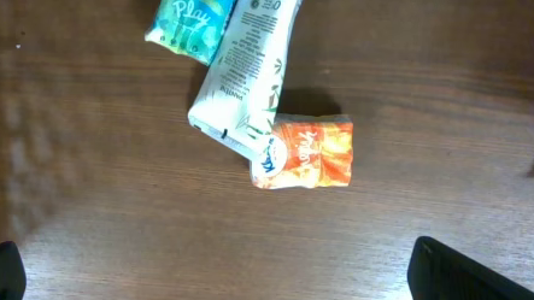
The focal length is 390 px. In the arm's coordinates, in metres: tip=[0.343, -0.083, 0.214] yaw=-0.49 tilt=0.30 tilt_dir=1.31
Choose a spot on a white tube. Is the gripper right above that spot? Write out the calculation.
White tube: pixel (233, 111)
Spot straight below the gripper: (236, 129)
Gap right in the picture ≈ -0.002 m
Gap up in the picture ≈ 0.012 m
Picture right, in the arm's axes = (cos(yaw), sin(yaw)) = (cos(-0.49), sin(-0.49)) = (0.882, -0.471)
Picture up, in the arm's axes = (-sin(yaw), cos(yaw)) = (0.471, 0.882)
Move = gap right · picture right + gap up · picture up = -0.002 · (0.882, -0.471) + 0.012 · (0.471, 0.882) = (0.004, 0.012) m
Target = tip + move = (0.343, -0.083) + (0.004, 0.012) = (0.347, -0.071) m
Length of the move = √(0.004² + 0.012²) = 0.013 m
Lined up (within 0.02 m)? 0.013 < 0.02, so yes
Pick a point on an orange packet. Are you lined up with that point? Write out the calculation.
Orange packet: pixel (305, 160)
Spot straight below the gripper: (236, 129)
Gap right in the picture ≈ 0.052 m
Gap up in the picture ≈ -0.025 m
Picture right, in the arm's axes = (cos(yaw), sin(yaw)) = (cos(-0.49), sin(-0.49)) = (0.882, -0.471)
Picture up, in the arm's axes = (-sin(yaw), cos(yaw)) = (0.471, 0.882)
Move = gap right · picture right + gap up · picture up = 0.052 · (0.882, -0.471) + (-0.025) · (0.471, 0.882) = (0.034, -0.047) m
Target = tip + move = (0.343, -0.083) + (0.034, -0.047) = (0.377, -0.130) m
Length of the move = √(0.034² + (-0.047)²) = 0.058 m
Lined up (within 0.02 m)? 0.058 ≥ 0.02, so no
